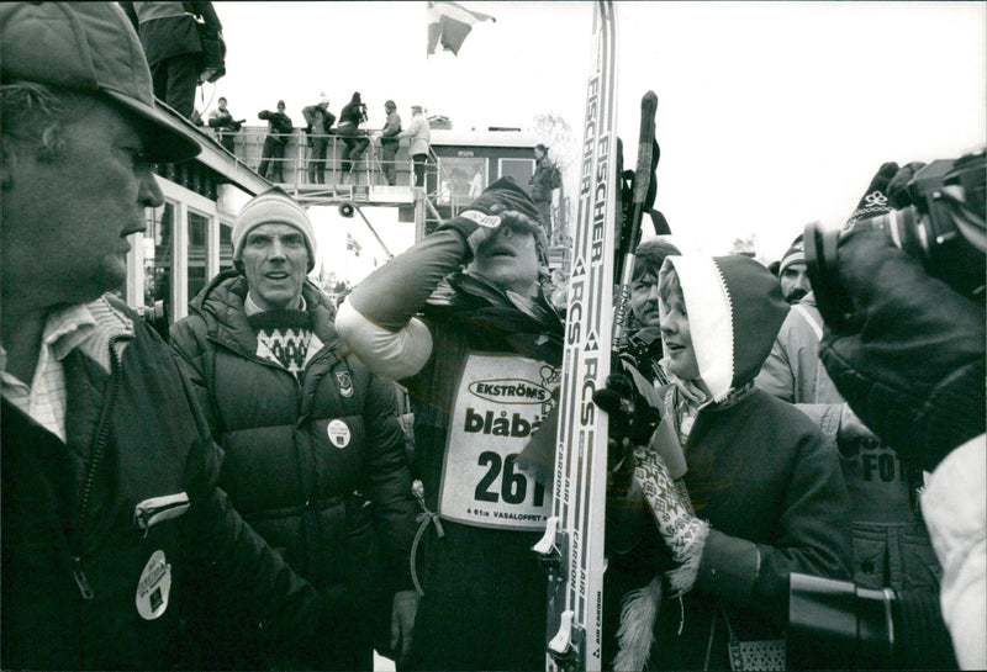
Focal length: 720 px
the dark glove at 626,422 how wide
0.4 ft

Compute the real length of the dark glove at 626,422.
0.7 ft

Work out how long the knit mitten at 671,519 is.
0.8 ft

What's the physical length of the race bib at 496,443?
1.2 ft

